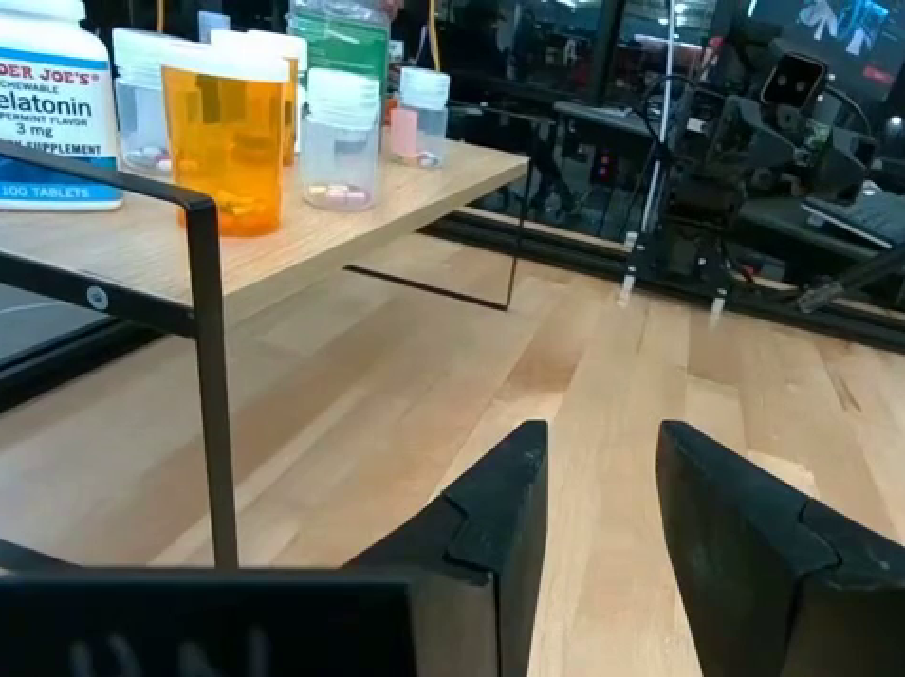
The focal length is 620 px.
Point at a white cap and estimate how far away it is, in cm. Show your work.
Pixel: (424, 84)
Opposite edges: (401, 85), (448, 92)
Apparent size = √((448 − 401)² + (92 − 85)²) = 48 px
Real size ≈ 3.2 cm
Depth = focal length × real size ÷ apparent size = 620 × 3.2 ÷ 48 = 41.3 cm
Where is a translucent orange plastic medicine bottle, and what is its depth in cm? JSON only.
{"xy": [222, 82], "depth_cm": 24.0}
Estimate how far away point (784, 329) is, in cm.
71.8
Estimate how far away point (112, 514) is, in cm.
28.5
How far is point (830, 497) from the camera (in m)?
0.41
